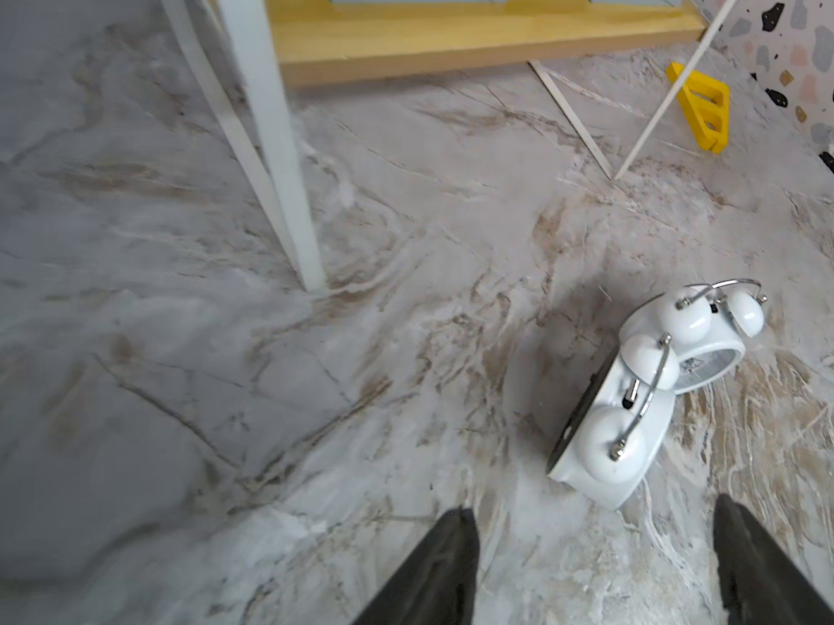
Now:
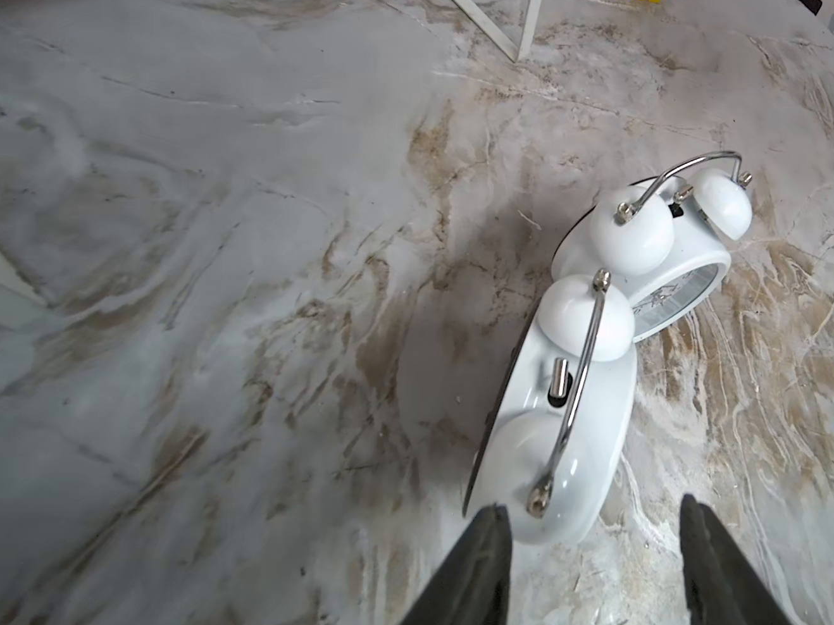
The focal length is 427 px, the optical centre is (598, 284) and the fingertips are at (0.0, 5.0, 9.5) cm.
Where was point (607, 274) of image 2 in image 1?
[669, 336]
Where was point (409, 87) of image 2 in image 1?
[540, 185]
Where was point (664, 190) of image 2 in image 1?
[709, 293]
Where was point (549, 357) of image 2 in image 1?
[627, 378]
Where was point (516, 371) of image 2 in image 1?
[605, 381]
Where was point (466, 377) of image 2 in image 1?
[547, 390]
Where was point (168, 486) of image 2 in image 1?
[366, 408]
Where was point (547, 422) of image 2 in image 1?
[624, 413]
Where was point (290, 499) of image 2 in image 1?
[431, 438]
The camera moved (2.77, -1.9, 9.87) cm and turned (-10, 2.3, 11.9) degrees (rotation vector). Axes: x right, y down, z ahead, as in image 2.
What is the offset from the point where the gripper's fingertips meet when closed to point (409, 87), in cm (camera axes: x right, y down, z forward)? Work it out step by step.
Match in image 1: (540, 185)
Lens distortion: small
Without the rotation = (540, 185) rotated by (10, -2.3, -11.9) degrees = (490, 119)
Disparity in x = 490 − 409 = 81 px
Pixels from centre = 490 − 598 = -108 px
Depth = (focal length × move right − pixels from centre × move ahead) / disparity = (427 × 2.77 − (-108) × 9.87) / 81 = (1182.79 − (-1065.96)) / 81 = 2248.75 / 81 = 27.8 cm
Right of the camera ≈ -12.3 cm
Down from the camera ≈ -12.1 cm
From the fingertips = (right, down, depth) − fingertips = (-12.3, -12.1, 27.8) − (0.0, 5.0, 9.5) = (-12.3, -17.1, 18.3) cm
Between the fingers? no
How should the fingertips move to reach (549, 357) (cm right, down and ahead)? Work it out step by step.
Match in image 1: (627, 378)
Lens distortion: small
Without the rotation = (627, 378) rotated by (10, -2.3, -11.9) degrees = (620, 296)
Disparity in x = 620 − 549 = 71 px
Pixels from centre = 620 − 598 = 22 px
Depth = (focal length × move right − pixels from centre × move ahead) / disparity = (427 × 2.77 − 22 × 9.87) / 71 = (1182.79 − 217.14) / 71 = 965.65 / 71 = 13.6 cm
Right of the camera = (x − centre x) × depth / focal length = (549 − 598) × 13.6 / 427 = -1.6 cm
Down from the camera = (y − centre y) × depth / focal length = (357 − 284) × 13.6 / 427 = 2.3 cm
From the fingertips = (right, down, depth) − fingertips = (-1.6, 2.3, 13.6) − (0.0, 5.0, 9.5) = (-1.6, -2.7, 4.1) cm
Between the fingers? no
